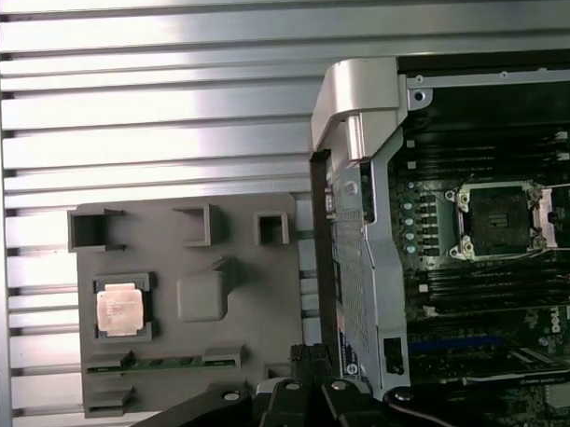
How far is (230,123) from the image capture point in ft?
1.23

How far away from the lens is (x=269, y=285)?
1.199 ft

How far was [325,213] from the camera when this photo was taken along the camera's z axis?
1.161 feet

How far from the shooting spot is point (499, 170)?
35.8 cm

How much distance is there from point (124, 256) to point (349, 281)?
0.22m

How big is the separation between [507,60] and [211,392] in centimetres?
22.8

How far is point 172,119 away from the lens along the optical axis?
0.38 m

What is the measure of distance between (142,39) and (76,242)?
21.4 centimetres

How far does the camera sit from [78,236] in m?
0.33

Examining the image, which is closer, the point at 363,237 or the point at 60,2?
the point at 363,237

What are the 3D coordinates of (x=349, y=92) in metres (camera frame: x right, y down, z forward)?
(0.036, -0.068, 0.209)

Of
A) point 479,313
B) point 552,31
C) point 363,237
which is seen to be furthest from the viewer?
point 552,31

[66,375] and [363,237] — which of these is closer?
[363,237]

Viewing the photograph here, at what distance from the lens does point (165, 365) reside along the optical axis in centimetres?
34.7

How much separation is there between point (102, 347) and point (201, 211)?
0.17 m

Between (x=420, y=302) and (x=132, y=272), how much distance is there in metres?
0.28

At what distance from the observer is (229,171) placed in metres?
0.38

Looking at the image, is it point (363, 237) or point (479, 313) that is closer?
point (363, 237)

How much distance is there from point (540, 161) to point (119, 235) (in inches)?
16.49

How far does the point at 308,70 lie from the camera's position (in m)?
0.38

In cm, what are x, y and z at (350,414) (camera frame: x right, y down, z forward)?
(1.7, 5.2, 9.6)

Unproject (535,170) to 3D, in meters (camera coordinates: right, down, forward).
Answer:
(0.245, -0.042, 0.359)

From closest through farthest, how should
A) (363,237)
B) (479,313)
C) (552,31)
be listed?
(363,237) → (479,313) → (552,31)
